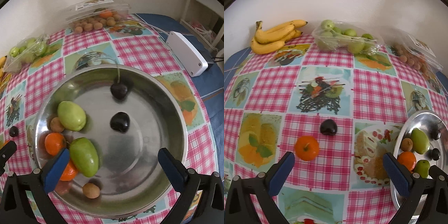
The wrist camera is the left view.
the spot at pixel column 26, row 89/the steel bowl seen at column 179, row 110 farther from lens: spot at pixel column 26, row 89
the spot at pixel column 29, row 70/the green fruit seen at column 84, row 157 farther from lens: spot at pixel column 29, row 70
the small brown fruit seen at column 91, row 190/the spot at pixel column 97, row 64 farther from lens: spot at pixel column 97, row 64
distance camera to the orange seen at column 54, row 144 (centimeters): 12.8
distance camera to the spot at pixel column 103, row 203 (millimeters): 114
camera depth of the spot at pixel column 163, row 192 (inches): 3.7
